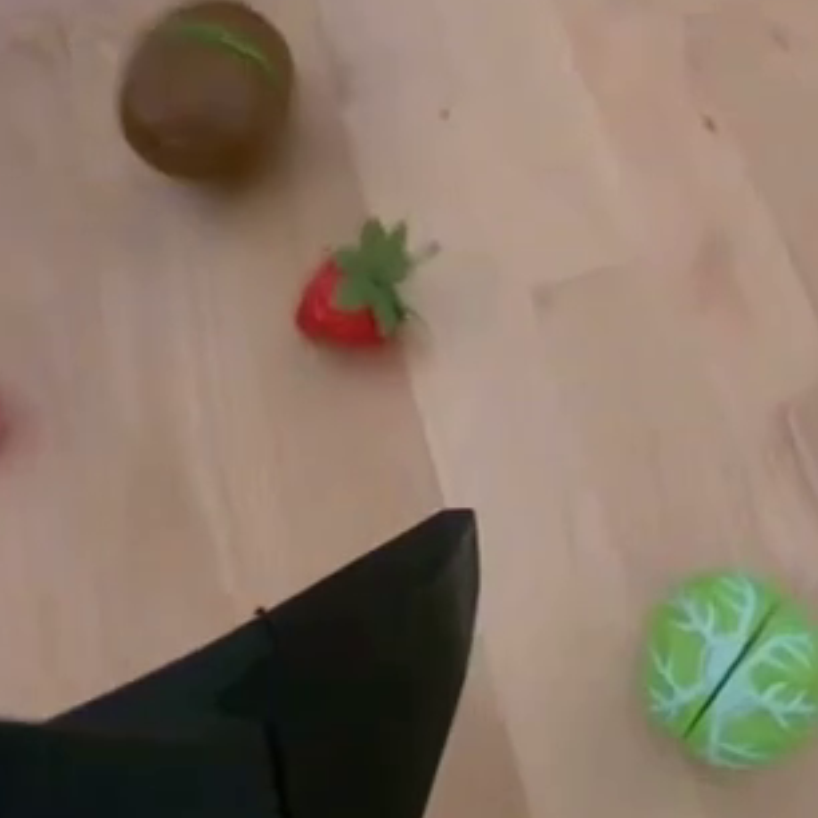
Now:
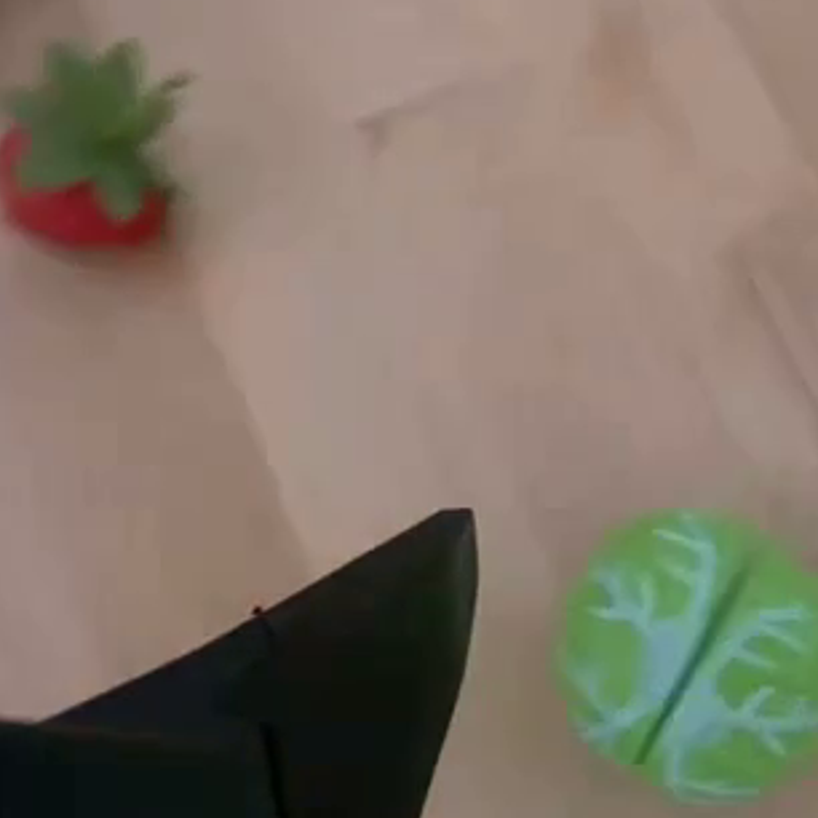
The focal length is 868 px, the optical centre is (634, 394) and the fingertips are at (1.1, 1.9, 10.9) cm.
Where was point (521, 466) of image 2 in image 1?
[620, 529]
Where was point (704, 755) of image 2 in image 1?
[736, 724]
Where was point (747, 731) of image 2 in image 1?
[766, 710]
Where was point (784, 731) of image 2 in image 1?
[790, 713]
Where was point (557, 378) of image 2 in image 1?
[650, 475]
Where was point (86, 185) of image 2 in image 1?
[369, 310]
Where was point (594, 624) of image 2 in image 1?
[674, 632]
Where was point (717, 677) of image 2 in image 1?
[751, 672]
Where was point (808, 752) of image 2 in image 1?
[804, 734]
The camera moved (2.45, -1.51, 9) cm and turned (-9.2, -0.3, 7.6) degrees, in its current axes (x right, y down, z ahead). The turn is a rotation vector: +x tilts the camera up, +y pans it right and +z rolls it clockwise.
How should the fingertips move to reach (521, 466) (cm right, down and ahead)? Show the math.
Same point in image 1: (620, 529)
Lens distortion: small
Corrected for the turn = (620, 529) rotated by (9.2, 0.3, -7.6) degrees = (633, 389)
Parallax in x = 633 - 521 = 112 px
Pixels from centre = 633 - 634 = -1 px
Depth = (focal length * move right - pixels from centre * move ahead) / parallax = (868 * 2.45 - (-1) * 9) / 112 = (2126.6 - (-9)) / 112 = 2135.6 / 112 = 19.1 cm
Right of the camera = (x - centre x) * depth / focal length = (521 - 634) * 19.1 / 868 = -2.5 cm
Down from the camera = (y - centre y) * depth / focal length = (466 - 394) * 19.1 / 868 = 1.6 cm
From the fingertips = (right, down, depth) - fingertips = (-2.5, 1.6, 19.1) - (1.1, 1.9, 10.9) = (-3.6, -0.3, 8.2) cm
Is that point where the fingertips would close? no
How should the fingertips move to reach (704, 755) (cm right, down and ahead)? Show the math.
Same point in image 1: (736, 724)
Lens distortion: small
Corrected for the turn = (736, 724) rotated by (9.2, 0.3, -7.6) degrees = (768, 557)
Parallax in y = 557 - 755 = -198 px
Pixels from centre = 557 - 394 = 163 px
Depth = (focal length * move down - pixels from centre * move ahead) / parallax = (868 * (-1.51) - 163 * 9) / (-198) = (-1310.68 - 1467) / (-198) = -2777.68 / (-198) = 14.0 cm
Right of the camera = (x - centre x) * depth / focal length = (704 - 634) * 14.0 / 868 = 1.1 cm
Down from the camera = (y - centre y) * depth / focal length = (755 - 394) * 14.0 / 868 = 5.8 cm
From the fingertips = (right, down, depth) - fingertips = (1.1, 5.8, 14.0) - (1.1, 1.9, 10.9) = (0.0, 3.9, 3.1) cm
Is that point where the fingertips would close? no
